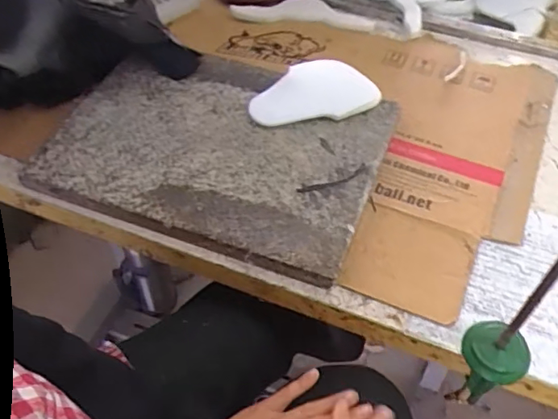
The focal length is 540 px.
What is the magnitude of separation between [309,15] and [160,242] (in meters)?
0.493

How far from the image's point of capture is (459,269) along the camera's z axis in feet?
1.927

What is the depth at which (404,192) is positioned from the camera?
65.7cm

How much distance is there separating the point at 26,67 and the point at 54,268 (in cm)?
90.9

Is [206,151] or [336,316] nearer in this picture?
[336,316]

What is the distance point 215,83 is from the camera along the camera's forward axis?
745 mm

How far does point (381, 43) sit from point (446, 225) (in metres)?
0.361

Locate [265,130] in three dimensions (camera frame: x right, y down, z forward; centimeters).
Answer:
(-1.7, -9.9, 68.6)

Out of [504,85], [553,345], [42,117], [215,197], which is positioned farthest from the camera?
[504,85]

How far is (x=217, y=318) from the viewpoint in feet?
2.156

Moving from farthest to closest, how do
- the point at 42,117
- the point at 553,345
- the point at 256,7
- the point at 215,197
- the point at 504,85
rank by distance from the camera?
the point at 256,7 > the point at 504,85 > the point at 42,117 > the point at 215,197 > the point at 553,345

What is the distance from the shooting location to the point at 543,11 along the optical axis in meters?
0.907

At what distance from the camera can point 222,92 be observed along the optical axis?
73.2 cm

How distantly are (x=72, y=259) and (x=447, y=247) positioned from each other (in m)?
1.101

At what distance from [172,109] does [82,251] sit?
2.688ft

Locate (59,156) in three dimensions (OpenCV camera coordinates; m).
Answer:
(-0.266, -0.064, 0.656)

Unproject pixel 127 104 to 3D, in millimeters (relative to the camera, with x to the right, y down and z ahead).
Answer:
(-199, -139, 715)

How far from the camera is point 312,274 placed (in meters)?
0.561

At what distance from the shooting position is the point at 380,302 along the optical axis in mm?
562

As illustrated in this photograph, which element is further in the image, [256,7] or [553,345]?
[256,7]

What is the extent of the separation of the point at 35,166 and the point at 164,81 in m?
0.211

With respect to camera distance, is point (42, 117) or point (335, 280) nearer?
point (335, 280)

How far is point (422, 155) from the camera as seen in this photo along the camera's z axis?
0.701m
